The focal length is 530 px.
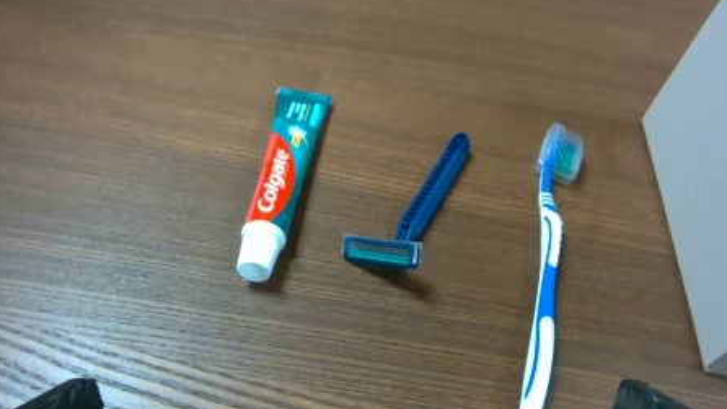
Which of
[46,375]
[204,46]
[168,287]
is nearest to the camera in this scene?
[46,375]

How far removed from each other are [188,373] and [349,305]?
77mm

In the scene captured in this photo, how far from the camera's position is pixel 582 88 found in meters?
0.38

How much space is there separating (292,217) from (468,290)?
98 mm

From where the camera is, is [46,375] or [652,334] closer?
[46,375]

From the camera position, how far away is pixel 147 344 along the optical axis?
8.93 inches

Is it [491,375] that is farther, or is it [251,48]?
[251,48]

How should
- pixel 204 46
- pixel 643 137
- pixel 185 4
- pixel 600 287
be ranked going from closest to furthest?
pixel 600 287, pixel 643 137, pixel 204 46, pixel 185 4

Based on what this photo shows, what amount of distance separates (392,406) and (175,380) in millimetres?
91

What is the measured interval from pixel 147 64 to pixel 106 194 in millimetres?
117

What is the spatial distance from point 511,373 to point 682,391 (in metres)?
0.08

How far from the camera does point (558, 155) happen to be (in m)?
0.31

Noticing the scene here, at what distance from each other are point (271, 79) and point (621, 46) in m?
0.28

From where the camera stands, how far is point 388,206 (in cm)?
29.2

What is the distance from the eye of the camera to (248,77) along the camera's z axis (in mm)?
356

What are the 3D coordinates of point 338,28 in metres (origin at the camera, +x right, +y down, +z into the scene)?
(-0.019, -0.134, 0.407)

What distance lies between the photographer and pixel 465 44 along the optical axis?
407 mm

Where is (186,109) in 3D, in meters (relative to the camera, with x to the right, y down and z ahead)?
(-0.110, -0.059, 0.329)

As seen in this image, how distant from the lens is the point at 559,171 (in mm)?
312

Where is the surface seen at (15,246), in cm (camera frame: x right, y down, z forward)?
(-16.9, 2.1, 25.3)

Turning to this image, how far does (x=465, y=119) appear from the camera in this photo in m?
0.35

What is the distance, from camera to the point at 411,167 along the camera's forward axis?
31.4 centimetres
